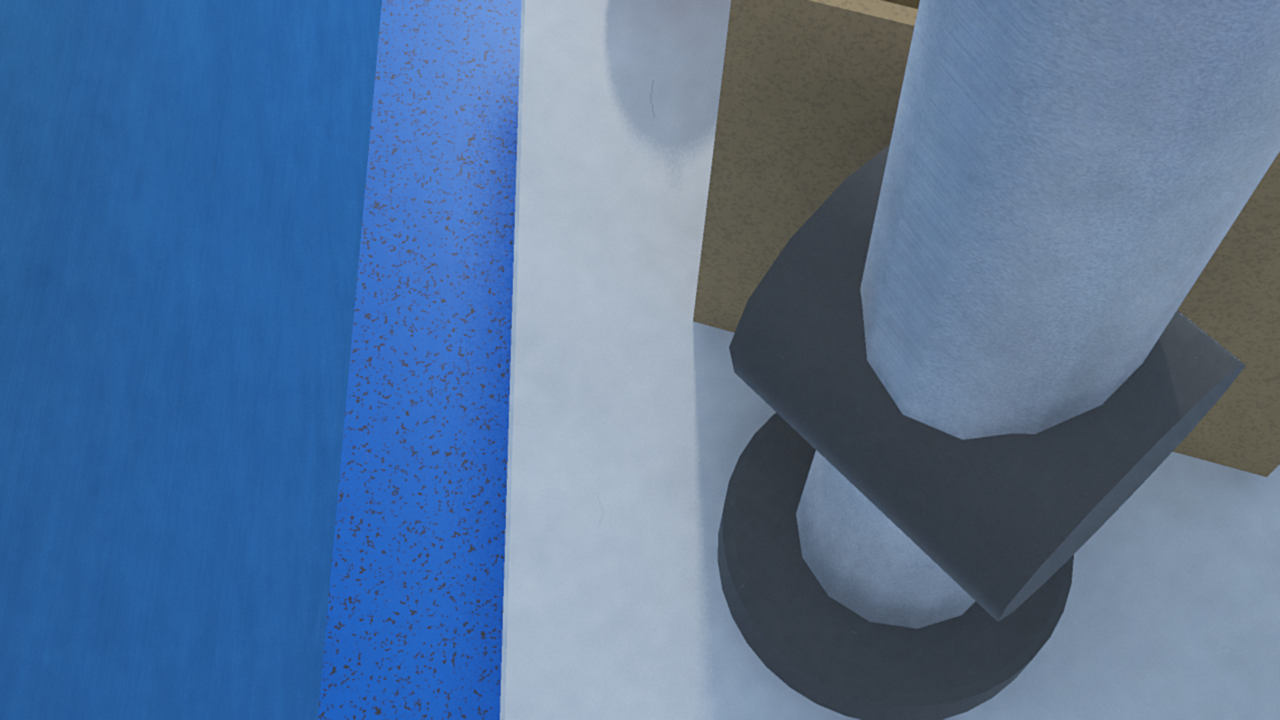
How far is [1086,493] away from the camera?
1.311ft

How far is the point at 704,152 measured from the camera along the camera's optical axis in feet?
2.341

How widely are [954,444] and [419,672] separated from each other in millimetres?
959

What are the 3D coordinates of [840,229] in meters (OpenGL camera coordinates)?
(0.059, 0.039, -0.433)

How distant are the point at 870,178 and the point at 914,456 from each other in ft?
0.274

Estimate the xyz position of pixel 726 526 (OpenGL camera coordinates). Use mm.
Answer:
(35, -67, -586)

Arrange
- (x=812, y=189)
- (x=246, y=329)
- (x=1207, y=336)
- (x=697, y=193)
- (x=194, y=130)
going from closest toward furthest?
1. (x=1207, y=336)
2. (x=812, y=189)
3. (x=697, y=193)
4. (x=194, y=130)
5. (x=246, y=329)

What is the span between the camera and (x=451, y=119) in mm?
1589

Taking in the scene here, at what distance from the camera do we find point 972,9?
27.6cm

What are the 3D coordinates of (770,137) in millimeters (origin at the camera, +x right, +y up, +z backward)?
(48, 82, -538)

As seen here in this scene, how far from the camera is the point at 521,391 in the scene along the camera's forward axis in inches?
25.53

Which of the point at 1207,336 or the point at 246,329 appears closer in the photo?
the point at 1207,336

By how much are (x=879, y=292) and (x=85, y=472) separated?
446 millimetres

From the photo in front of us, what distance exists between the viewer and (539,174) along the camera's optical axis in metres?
0.705

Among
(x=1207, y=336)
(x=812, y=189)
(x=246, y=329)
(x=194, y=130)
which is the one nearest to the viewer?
(x=1207, y=336)

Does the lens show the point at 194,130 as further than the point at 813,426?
Yes

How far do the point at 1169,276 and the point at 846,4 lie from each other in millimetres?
177

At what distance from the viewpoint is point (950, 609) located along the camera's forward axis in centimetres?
55.5

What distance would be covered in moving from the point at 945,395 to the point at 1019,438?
0.026 m

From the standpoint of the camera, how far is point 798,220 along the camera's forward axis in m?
0.577

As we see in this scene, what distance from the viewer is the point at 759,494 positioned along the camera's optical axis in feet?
1.936

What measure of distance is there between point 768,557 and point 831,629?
3.7 centimetres

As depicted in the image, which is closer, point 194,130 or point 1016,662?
point 1016,662
